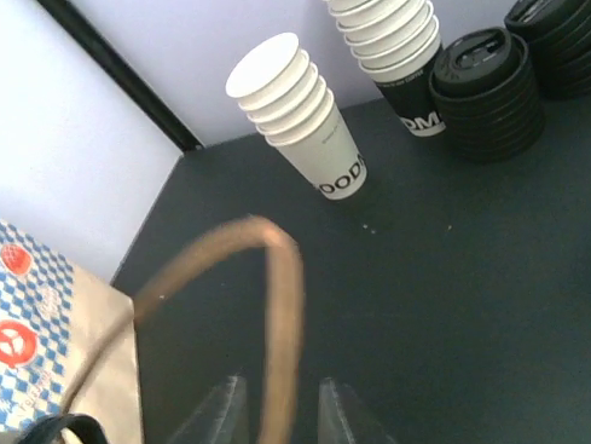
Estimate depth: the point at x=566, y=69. 45.6 centimetres
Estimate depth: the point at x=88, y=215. 76.1 centimetres
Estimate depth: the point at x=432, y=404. 36.5 centimetres
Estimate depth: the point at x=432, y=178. 51.3 centimetres
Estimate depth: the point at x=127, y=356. 58.2 centimetres
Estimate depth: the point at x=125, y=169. 82.6 centimetres
